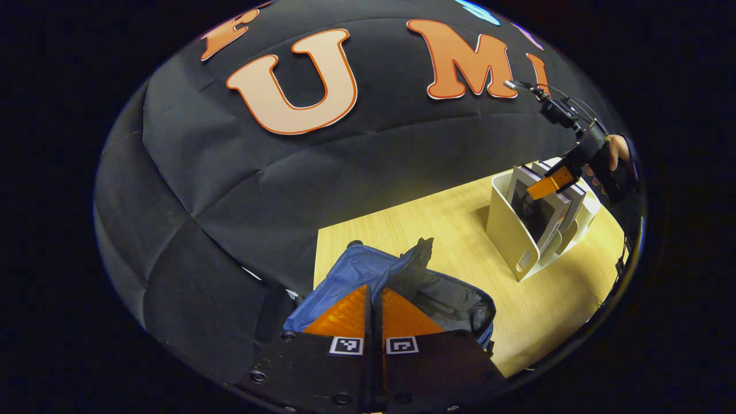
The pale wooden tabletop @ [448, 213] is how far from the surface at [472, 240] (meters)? approx. 0.149 meters
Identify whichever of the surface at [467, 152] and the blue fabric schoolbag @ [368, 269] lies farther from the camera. the surface at [467, 152]
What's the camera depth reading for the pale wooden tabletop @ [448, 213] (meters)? approx. 0.599 meters
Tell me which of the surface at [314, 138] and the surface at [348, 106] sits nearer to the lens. the surface at [348, 106]
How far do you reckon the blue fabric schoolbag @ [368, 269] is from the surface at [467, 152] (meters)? approx. 0.536 meters
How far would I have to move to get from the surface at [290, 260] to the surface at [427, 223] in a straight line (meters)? approx. 0.562 meters
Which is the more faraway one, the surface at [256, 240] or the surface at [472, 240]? the surface at [256, 240]
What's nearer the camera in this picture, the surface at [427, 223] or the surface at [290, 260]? the surface at [427, 223]
